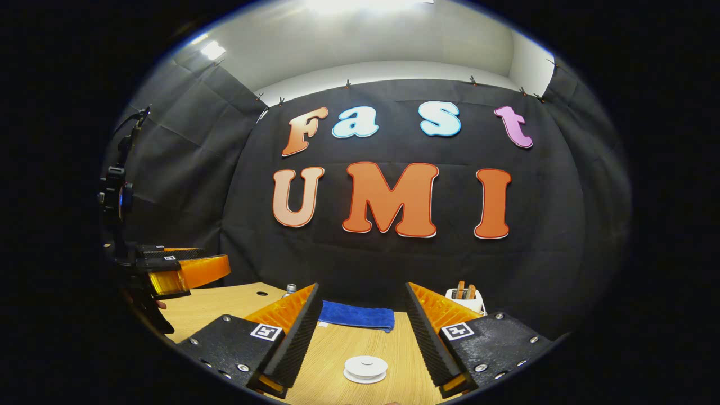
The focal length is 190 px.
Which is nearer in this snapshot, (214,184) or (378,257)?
(378,257)

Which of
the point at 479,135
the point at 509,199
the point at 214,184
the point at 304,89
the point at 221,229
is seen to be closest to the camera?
the point at 509,199

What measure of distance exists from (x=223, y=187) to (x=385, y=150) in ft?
3.419

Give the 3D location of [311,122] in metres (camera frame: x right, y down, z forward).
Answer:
(-0.304, -0.589, 0.959)

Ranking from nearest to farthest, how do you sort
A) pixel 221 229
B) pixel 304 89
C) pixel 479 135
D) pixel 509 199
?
1. pixel 509 199
2. pixel 479 135
3. pixel 221 229
4. pixel 304 89

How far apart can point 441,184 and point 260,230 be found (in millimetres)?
994

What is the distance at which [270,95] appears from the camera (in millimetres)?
1266

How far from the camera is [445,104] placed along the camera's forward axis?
73.9 cm

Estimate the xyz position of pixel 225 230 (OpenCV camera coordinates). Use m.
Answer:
(-0.931, 0.179, 0.955)

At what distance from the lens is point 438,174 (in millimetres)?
689

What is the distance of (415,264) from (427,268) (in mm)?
54

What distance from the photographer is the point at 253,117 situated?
107.4cm

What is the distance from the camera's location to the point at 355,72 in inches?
41.14

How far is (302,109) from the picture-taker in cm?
102.3

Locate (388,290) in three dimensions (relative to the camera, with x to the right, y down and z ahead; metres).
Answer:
(0.120, 0.409, 0.693)

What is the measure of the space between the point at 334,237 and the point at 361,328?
0.464 metres

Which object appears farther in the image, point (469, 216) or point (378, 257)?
point (378, 257)

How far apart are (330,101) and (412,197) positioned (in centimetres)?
88.5

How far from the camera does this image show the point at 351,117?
2.954ft

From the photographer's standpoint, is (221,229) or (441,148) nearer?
(441,148)

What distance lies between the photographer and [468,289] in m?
0.496

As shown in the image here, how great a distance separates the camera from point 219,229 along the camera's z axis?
0.890m

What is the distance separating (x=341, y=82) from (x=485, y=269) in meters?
1.593
